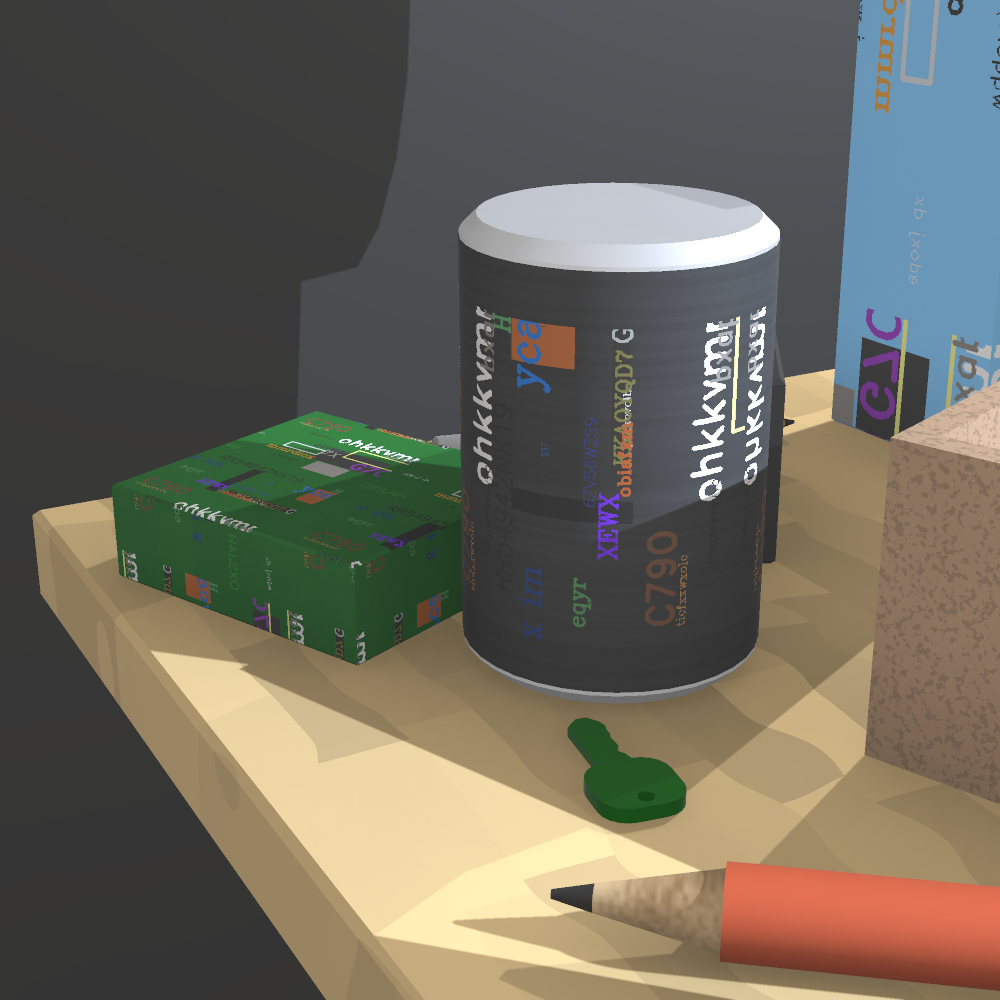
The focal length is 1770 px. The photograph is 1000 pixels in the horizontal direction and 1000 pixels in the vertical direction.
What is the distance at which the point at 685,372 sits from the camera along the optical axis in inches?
15.21

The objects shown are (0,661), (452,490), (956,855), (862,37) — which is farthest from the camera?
(0,661)

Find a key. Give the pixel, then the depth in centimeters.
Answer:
(625, 778), 37.9 centimeters

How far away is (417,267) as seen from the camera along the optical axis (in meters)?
0.869

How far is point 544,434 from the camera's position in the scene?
39.4 centimetres

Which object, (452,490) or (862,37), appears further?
(862,37)

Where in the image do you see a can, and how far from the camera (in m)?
(615, 435), 0.389 m

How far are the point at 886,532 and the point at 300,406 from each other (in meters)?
0.523

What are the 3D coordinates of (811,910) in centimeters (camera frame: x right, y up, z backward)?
(5.5, -7.3, -31.3)

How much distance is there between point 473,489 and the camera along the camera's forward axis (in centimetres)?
41.7

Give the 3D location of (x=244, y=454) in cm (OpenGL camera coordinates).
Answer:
(-7.2, 1.3, -49.8)

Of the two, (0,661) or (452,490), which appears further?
(0,661)

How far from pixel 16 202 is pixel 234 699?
415 millimetres

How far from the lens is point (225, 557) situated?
0.456 metres

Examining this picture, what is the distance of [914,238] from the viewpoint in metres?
0.559

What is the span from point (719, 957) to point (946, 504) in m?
0.105

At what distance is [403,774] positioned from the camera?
0.388 m

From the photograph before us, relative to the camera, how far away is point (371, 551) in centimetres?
43.3

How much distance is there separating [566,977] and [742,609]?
12.6 cm
